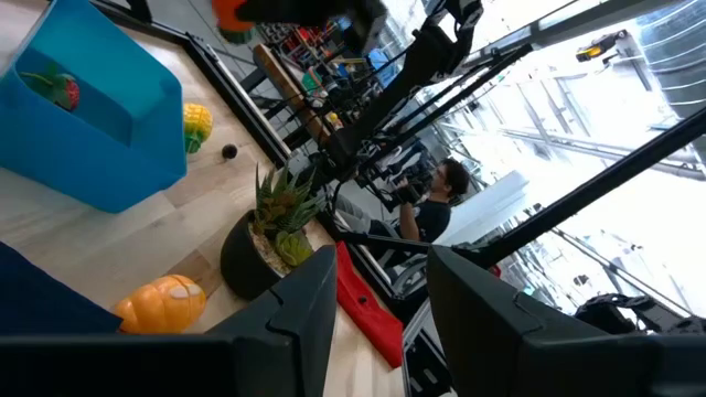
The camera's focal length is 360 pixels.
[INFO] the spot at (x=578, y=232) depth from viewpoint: 4232 mm
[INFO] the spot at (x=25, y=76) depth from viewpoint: 274 mm
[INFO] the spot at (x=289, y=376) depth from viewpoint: 55 mm
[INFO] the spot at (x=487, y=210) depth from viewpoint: 4234 mm
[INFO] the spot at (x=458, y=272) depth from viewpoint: 85 mm
